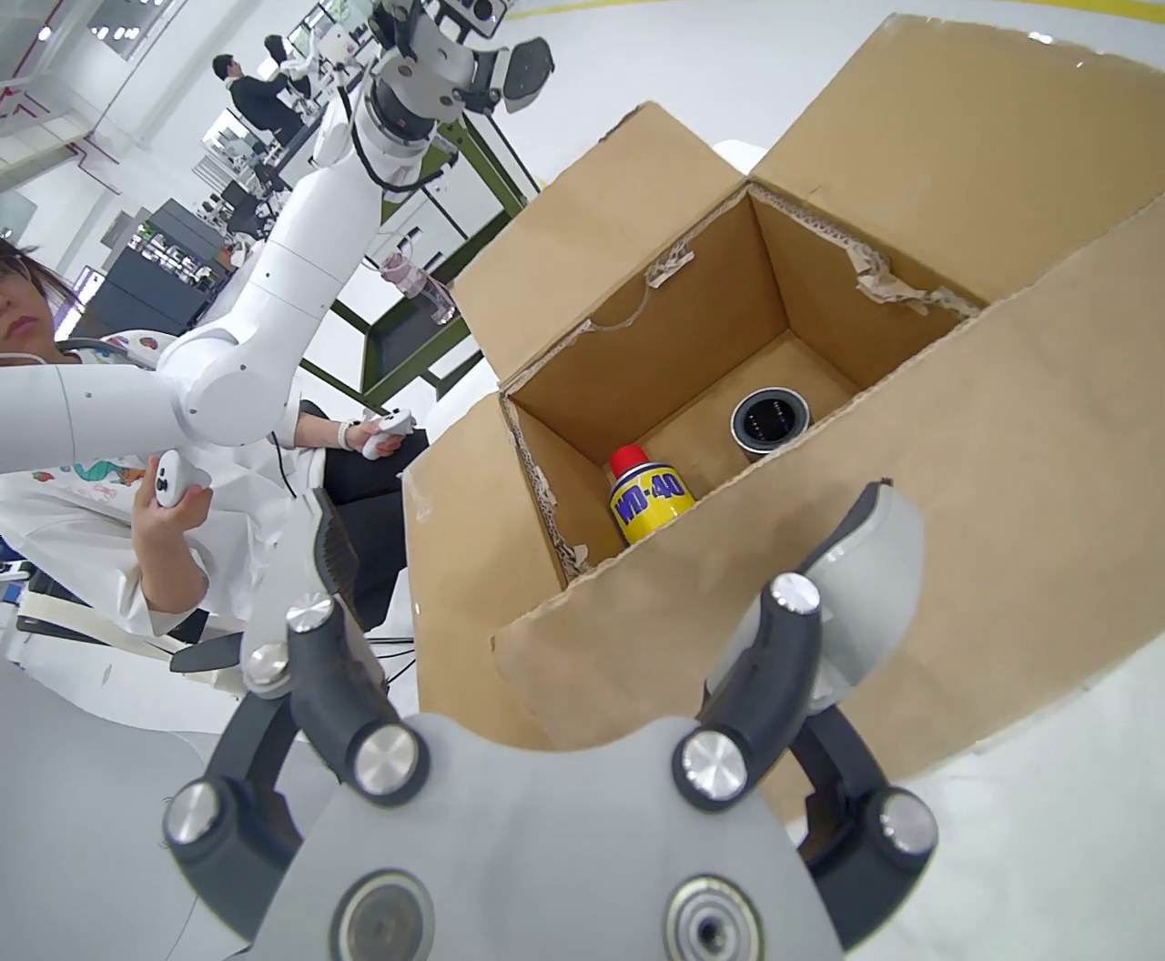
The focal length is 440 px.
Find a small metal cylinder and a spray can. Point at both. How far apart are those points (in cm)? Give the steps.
Small metal cylinder: at (770, 419), depth ≈ 30.5 cm
Spray can: at (649, 495), depth ≈ 33.2 cm
Gap across the image ≈ 9.9 cm
Depth gap = 33.2 - 30.5 = 2.7 cm
Total distance = √(gap across the image² + depth gap²) = √(9.9² + 2.7²) = 10.3 cm
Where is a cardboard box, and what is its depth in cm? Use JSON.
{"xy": [957, 165], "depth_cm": 18.5}
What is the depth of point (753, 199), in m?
0.284
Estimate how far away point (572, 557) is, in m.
0.254
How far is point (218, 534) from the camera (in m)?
0.679
